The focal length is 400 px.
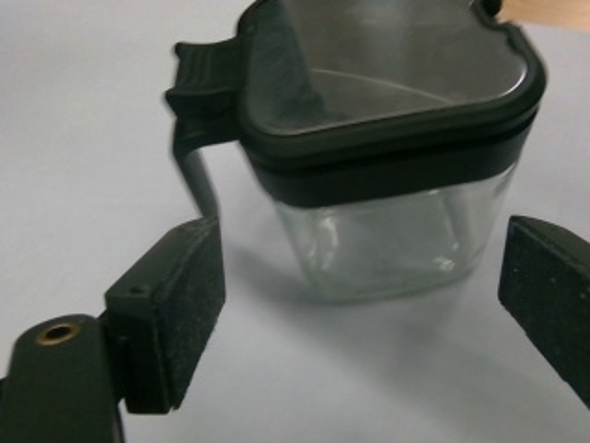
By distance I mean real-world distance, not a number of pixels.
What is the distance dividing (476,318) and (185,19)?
289 mm

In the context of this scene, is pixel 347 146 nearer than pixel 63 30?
Yes

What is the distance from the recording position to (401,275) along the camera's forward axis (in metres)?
0.158

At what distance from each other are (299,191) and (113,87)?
232 millimetres

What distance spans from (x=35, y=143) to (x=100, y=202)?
0.078 metres

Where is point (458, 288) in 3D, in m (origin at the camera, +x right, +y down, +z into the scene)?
(0.063, 0.026, 0.149)

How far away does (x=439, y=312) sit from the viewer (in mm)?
146

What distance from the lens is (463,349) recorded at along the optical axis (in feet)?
0.449

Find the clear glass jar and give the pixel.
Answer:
(384, 229)

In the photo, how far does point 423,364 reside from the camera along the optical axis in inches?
5.43

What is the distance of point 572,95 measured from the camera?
188mm

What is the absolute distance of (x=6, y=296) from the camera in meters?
0.197

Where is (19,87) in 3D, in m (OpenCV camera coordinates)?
(-0.192, -0.094, 0.297)

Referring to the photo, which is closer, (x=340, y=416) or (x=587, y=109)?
(x=340, y=416)

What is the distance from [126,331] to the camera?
0.220 ft

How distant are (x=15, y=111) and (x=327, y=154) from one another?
27.9cm

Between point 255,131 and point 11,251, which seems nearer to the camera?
point 255,131

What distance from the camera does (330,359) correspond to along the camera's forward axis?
0.482ft
